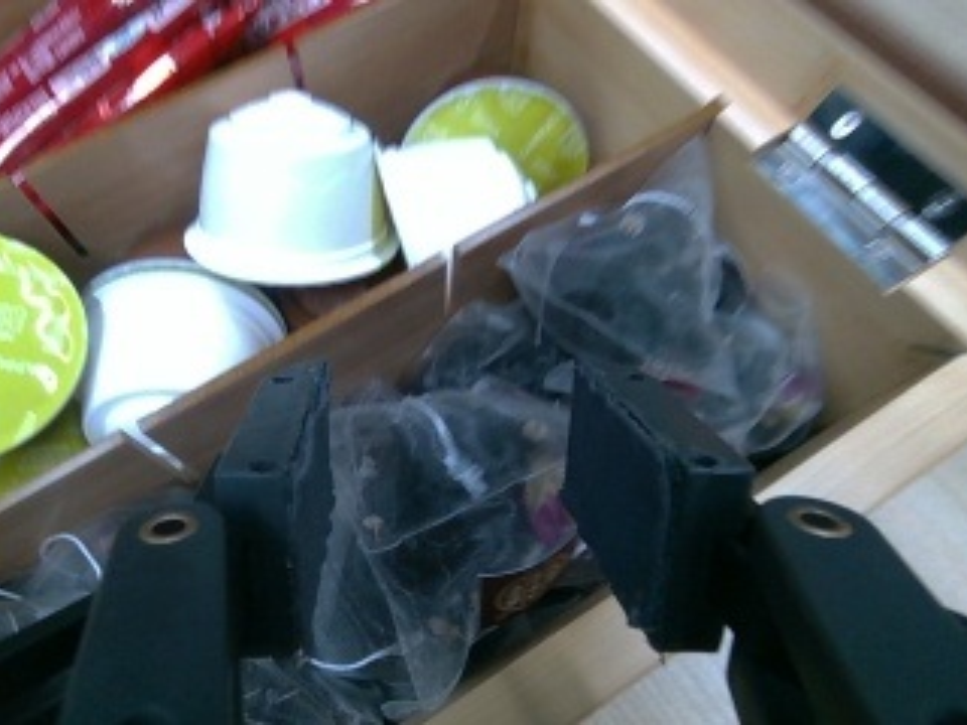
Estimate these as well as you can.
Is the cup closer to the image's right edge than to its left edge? no
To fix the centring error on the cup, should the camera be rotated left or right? left
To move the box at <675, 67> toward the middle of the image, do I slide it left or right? left
